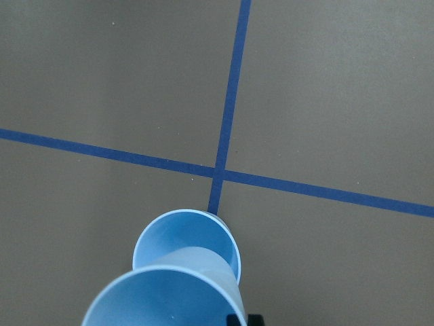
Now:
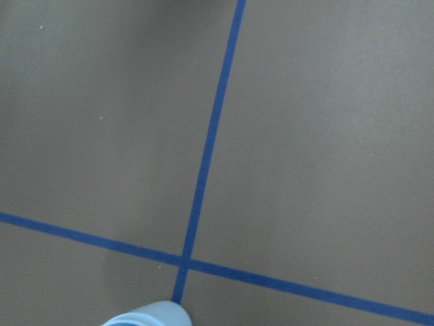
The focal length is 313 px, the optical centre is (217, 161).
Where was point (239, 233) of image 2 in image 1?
[277, 142]
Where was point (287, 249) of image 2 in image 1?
[328, 156]
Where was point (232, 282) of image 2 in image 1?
[270, 191]
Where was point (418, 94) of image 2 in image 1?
out of view
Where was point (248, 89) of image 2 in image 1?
out of view
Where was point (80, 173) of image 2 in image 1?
[96, 83]
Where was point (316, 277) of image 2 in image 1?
[357, 182]
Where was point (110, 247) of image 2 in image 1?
[136, 161]
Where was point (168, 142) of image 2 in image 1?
[195, 46]
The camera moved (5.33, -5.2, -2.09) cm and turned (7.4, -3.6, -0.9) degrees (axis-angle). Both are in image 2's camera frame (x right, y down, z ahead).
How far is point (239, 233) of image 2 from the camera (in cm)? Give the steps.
In image 1: (277, 142)
Lens distortion: small
With the camera's turn undone = (277, 142) rotated by (-7.4, 3.6, 0.9) degrees = (298, 184)
Parallax in x = 298 - 239 = 59 px
Pixels from centre = 298 - 217 = 81 px
Depth = (focal length × move right - pixels from centre × move ahead) / parallax = (313 × 5.33 - 81 × (-2.09)) / 59 = (1668.29 - (-169.29)) / 59 = 1837.58 / 59 = 31.1 cm
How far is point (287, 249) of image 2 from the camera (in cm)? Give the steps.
In image 1: (328, 156)
Lens distortion: small
With the camera's turn undone = (328, 156) rotated by (-7.4, 3.6, 0.9) degrees = (351, 199)
Parallax in x = 351 - 287 = 64 px
Pixels from centre = 351 - 217 = 134 px
Depth = (focal length × move right - pixels from centre × move ahead) / parallax = (313 × 5.33 - 134 × (-2.09)) / 64 = (1668.29 - (-280.06)) / 64 = 1948.35 / 64 = 30.4 cm
